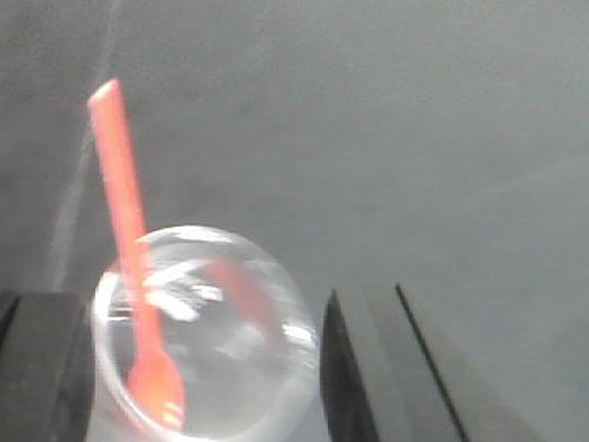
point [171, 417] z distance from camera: 24 cm.
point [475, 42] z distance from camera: 42 cm.
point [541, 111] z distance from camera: 42 cm.
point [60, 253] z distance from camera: 27 cm.
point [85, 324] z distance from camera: 10 cm.
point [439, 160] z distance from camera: 37 cm.
